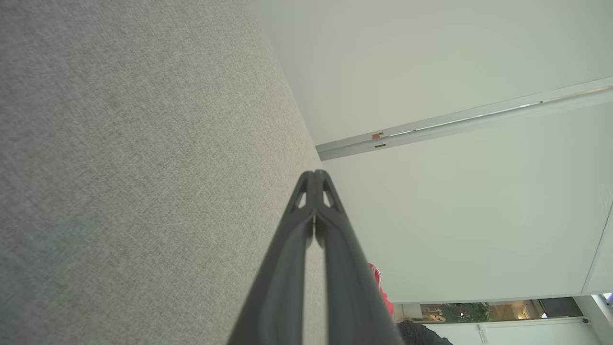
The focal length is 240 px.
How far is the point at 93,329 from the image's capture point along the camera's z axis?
120mm

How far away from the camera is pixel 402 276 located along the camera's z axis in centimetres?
109.7

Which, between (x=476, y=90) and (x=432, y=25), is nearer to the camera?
(x=432, y=25)

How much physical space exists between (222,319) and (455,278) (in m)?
1.171

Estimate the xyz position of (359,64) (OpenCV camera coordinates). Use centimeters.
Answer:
(15.3, -28.6, 66.2)

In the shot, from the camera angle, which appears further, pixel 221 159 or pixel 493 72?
pixel 493 72

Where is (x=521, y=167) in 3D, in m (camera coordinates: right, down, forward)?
(0.678, 0.008, 0.708)

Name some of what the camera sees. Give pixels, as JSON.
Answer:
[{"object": "garment", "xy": [388, 304]}]

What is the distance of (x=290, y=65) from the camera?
704mm

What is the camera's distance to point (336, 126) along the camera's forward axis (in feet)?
2.581

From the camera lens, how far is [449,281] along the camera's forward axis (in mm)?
1039

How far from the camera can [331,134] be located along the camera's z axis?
0.807 m

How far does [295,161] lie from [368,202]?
65.4 cm

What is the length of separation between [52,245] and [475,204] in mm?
1020

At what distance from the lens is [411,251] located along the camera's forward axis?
1010 mm

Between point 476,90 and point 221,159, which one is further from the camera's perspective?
point 476,90

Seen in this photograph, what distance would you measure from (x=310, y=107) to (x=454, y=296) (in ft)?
3.665

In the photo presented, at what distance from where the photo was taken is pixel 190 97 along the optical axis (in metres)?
0.196
